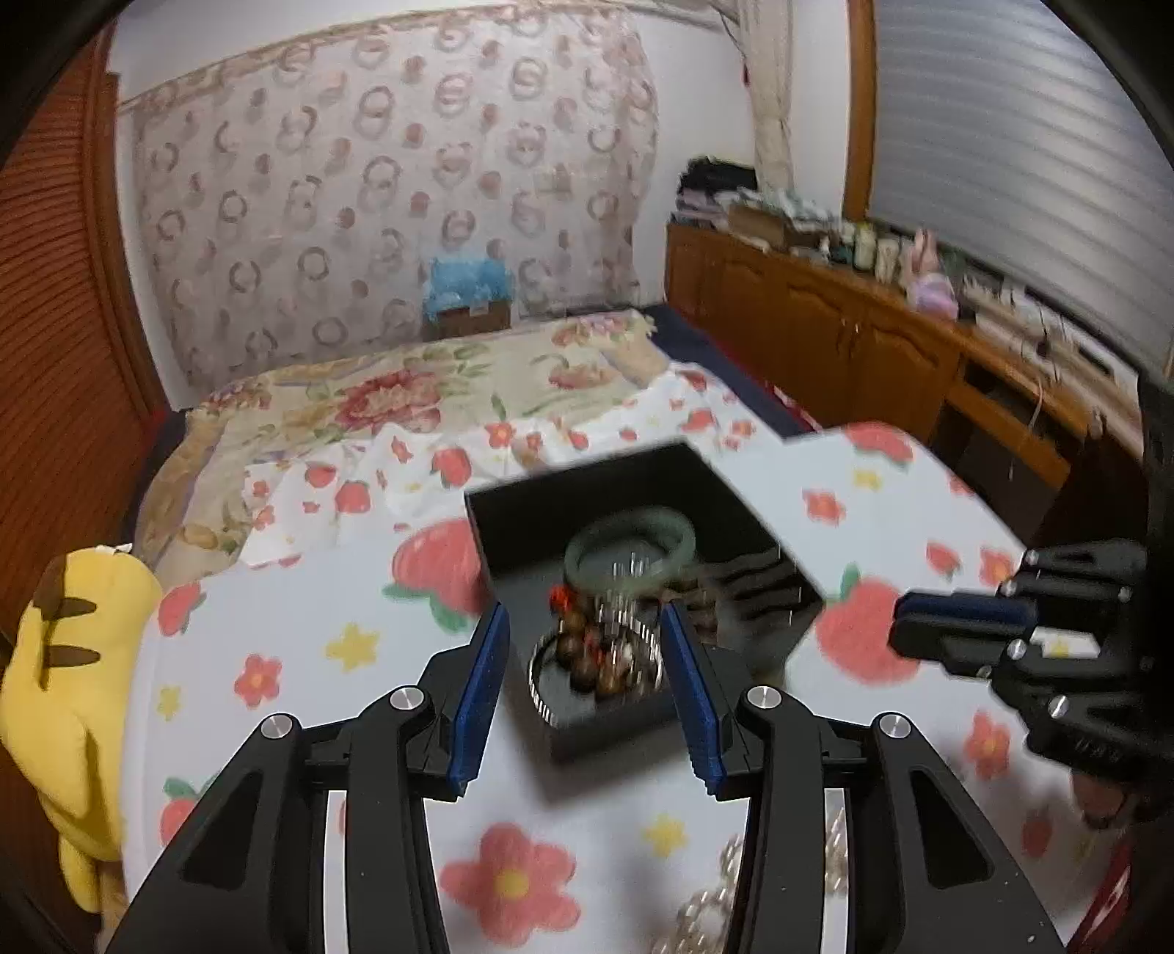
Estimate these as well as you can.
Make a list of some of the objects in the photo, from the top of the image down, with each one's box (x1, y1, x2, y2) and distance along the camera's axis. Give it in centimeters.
cardboard box: [727, 203, 830, 252]; 132.6 cm
pink figurine: [903, 230, 958, 319]; 95.8 cm
blue plastic bag: [423, 258, 513, 321]; 169.6 cm
cardboard box: [424, 299, 511, 341]; 168.3 cm
wooden cabinet: [847, 308, 960, 443]; 106.2 cm
black open box: [466, 441, 822, 761]; 24.1 cm
green jade bangle: [564, 507, 696, 597]; 25.2 cm

